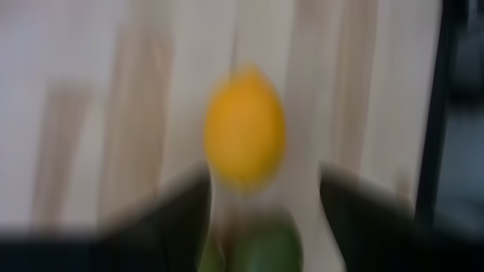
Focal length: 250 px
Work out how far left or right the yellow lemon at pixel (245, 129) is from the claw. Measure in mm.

left 10

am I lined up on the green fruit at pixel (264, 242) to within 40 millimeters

Nope

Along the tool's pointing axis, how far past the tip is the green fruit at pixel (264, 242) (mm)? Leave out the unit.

34

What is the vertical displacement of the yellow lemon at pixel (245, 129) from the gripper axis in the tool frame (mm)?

up 11

